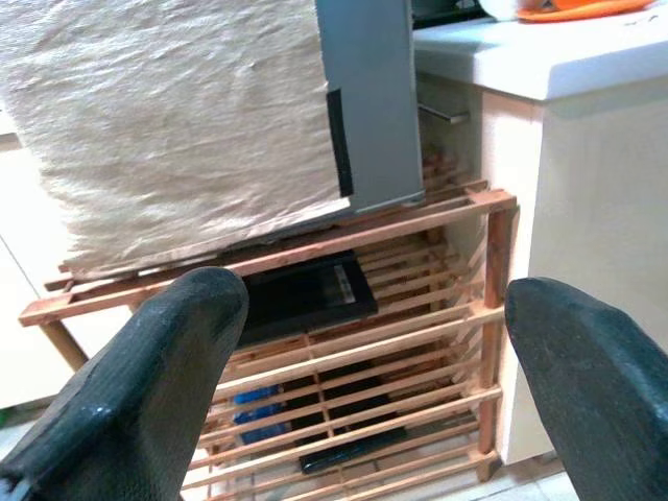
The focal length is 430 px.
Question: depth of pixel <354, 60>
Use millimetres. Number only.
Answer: 438

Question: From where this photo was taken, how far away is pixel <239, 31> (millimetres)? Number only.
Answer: 398

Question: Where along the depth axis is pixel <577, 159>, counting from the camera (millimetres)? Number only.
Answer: 472

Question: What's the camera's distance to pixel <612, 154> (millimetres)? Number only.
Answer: 475

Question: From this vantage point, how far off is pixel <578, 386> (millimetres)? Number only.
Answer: 73

